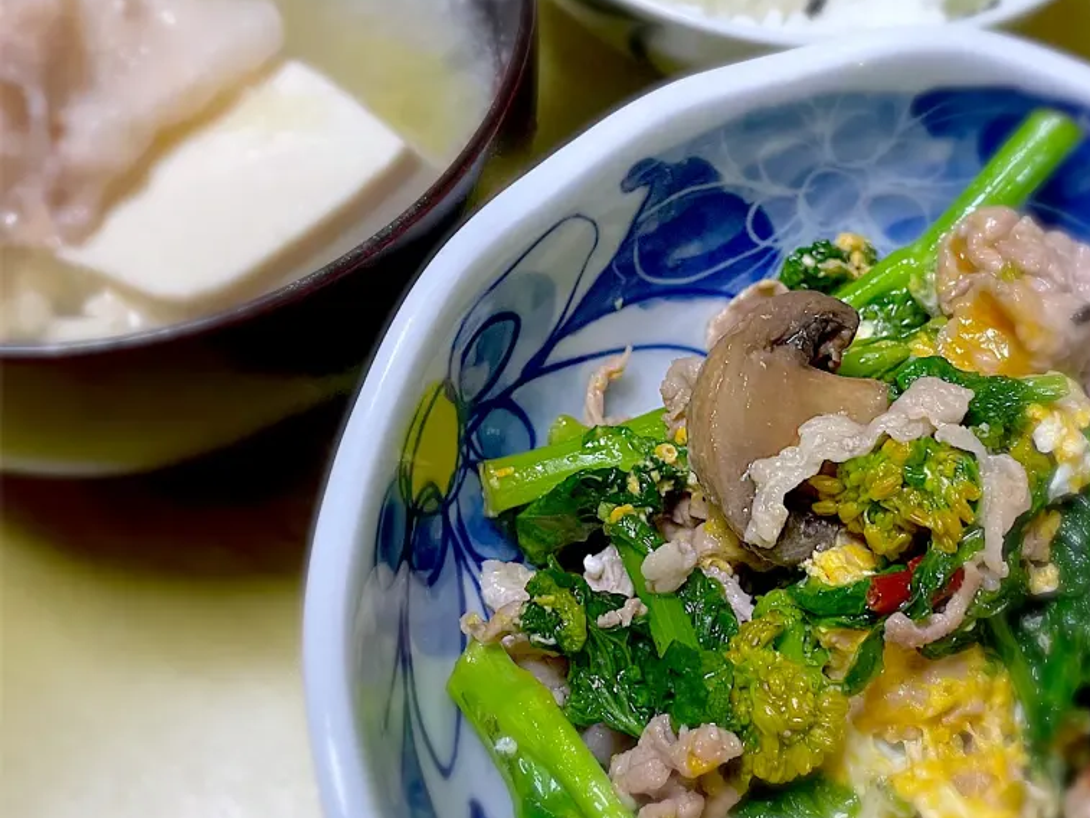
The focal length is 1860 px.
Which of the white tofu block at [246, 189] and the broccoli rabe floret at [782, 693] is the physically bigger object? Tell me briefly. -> Looks like the white tofu block.
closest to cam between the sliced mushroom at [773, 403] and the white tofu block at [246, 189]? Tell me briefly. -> The sliced mushroom sits closer.
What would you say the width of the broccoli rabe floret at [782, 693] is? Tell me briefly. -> Something like 0.014 m.
